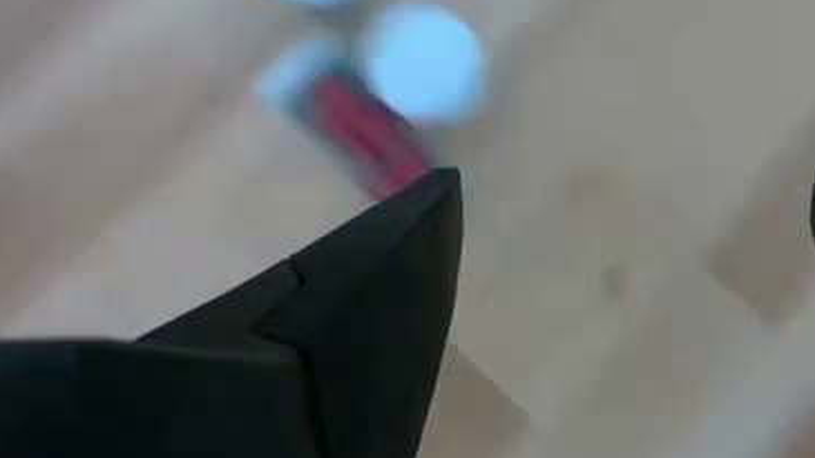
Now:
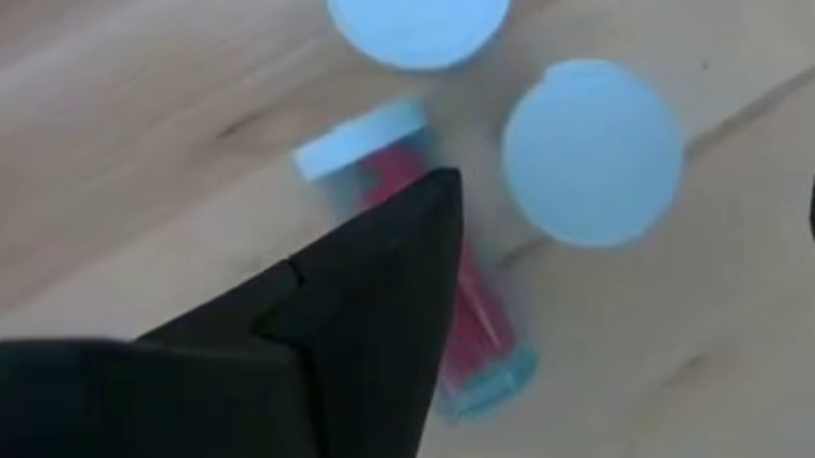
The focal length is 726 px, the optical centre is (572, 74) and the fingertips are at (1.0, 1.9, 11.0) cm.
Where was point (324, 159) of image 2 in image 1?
[277, 82]
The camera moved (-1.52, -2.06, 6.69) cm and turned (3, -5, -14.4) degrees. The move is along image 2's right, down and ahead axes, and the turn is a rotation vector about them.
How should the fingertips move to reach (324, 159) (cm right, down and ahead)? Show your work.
Match in image 1: (277, 82)
Lens distortion: small
With the camera's turn undone = (277, 82) rotated by (-3, 5, 14.4) degrees = (350, 55)
Parallax in y = 55 - 159 = -104 px
Pixels from centre = 55 - 74 = -19 px
Depth = (focal length × move down - pixels from centre × move ahead) / parallax = (726 × (-2.06) - (-19) × 6.69) / (-104) = (-1495.56 - (-127.11)) / (-104) = -1368.45 / (-104) = 13.2 cm
Right of the camera = (x - centre x) × depth / focal length = (324 - 572) × 13.2 / 726 = -4.5 cm
Down from the camera = (y - centre y) × depth / focal length = (159 - 74) × 13.2 / 726 = 1.5 cm
Offset = (right, down, depth) - fingertips = (-4.5, 1.5, 13.2) - (1.0, 1.9, 11.0) = (-5.5, -0.4, 2.2) cm
Is that point where the fingertips would close? no
